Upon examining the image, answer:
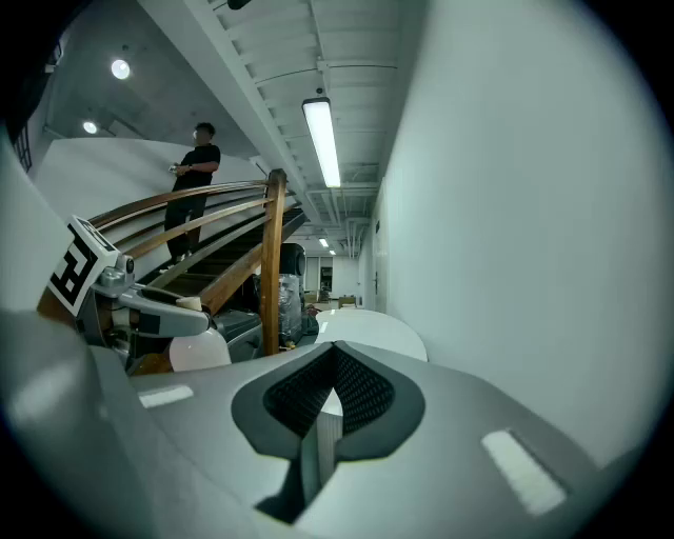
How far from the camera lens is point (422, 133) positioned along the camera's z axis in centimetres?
58.3

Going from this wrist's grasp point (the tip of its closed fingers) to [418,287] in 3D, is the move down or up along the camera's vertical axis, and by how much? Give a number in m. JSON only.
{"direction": "down", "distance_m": 0.049}

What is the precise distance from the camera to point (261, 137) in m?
1.143

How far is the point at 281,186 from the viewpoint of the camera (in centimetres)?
164.4

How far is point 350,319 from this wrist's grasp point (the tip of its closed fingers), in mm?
1031

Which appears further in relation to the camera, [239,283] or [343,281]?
[343,281]

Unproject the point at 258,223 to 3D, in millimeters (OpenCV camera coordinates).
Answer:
(-709, -409, 1343)

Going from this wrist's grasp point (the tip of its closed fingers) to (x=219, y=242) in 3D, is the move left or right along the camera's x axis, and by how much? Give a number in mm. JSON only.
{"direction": "left", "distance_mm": 760}

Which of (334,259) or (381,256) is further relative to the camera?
(334,259)

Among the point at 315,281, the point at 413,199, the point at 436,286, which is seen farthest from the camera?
the point at 315,281

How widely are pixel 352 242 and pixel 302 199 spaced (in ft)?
5.813

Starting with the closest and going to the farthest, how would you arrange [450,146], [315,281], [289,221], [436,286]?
[450,146] → [436,286] → [289,221] → [315,281]

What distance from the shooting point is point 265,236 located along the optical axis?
5.147 feet

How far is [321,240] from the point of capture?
3.595 metres

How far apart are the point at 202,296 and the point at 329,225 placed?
2780mm

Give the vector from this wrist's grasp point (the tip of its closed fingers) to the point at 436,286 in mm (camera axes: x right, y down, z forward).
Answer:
(426, 24, 499)

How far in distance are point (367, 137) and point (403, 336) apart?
1.829 meters

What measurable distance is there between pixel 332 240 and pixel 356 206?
122.3 centimetres

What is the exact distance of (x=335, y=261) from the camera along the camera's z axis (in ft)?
14.667

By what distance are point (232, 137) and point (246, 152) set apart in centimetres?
49.2

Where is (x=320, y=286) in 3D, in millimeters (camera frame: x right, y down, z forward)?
(-442, 508, 4404)

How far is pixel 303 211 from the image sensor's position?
2774mm

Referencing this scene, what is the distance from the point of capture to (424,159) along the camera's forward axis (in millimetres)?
622

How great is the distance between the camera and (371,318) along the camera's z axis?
1104mm

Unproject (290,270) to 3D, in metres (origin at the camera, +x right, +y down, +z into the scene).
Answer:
(-0.825, 0.025, 2.777)

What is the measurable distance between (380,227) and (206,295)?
6.008 feet

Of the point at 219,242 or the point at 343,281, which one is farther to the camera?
the point at 343,281
